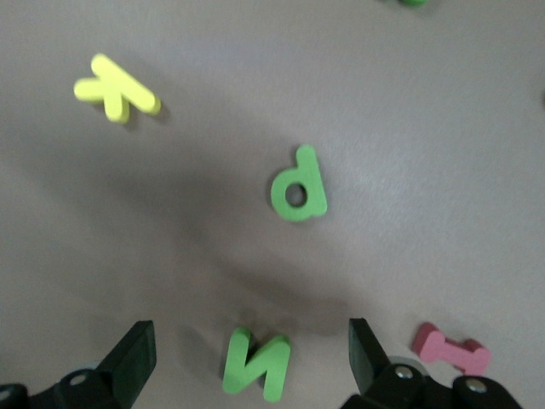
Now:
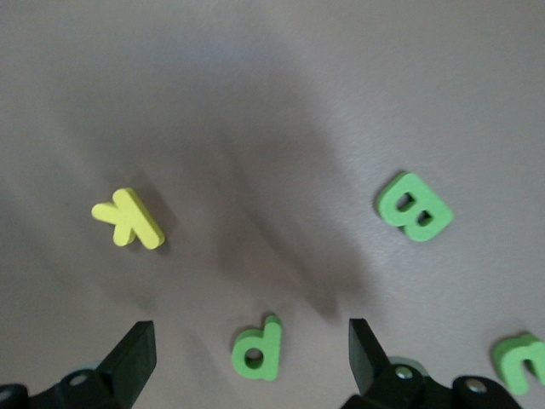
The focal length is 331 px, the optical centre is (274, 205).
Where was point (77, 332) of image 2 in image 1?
[102, 244]
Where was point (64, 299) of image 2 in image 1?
[76, 212]
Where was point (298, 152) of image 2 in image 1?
out of view
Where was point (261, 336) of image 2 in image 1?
[296, 167]
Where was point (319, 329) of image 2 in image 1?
[355, 144]
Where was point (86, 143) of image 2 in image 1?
[47, 31]
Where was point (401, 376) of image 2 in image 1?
on the gripper
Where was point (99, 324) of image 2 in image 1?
[121, 226]
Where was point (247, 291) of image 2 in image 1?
[265, 130]
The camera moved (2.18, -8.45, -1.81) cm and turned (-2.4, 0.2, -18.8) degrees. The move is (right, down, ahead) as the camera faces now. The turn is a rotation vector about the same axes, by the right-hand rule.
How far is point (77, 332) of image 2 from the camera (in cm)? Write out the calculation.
Same point in image 1: (102, 244)
Lens distortion: small
Corrected for the turn = (102, 244) rotated by (2.4, -0.2, 18.8) degrees = (99, 173)
Shift in y = 173 − 332 = -159 px
Pixels from centre = 173 − 205 = -32 px
Depth = (focal length × move down − pixels from centre × move ahead) / shift = (331 × (-8.45) − (-32) × (-1.81)) / (-159) = (-2796.95 − 57.92) / (-159) = -2854.87 / (-159) = 18.0 cm
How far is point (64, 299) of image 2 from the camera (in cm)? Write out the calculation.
Same point in image 1: (76, 212)
Lens distortion: small
Corrected for the turn = (76, 212) rotated by (2.4, -0.2, 18.8) degrees = (84, 134)
Shift in y = 134 − 299 = -165 px
Pixels from centre = 134 − 205 = -71 px
Depth = (focal length × move down − pixels from centre × move ahead) / shift = (331 × (-8.45) − (-71) × (-1.81)) / (-165) = (-2796.95 − 128.51) / (-165) = -2925.46 / (-165) = 17.7 cm
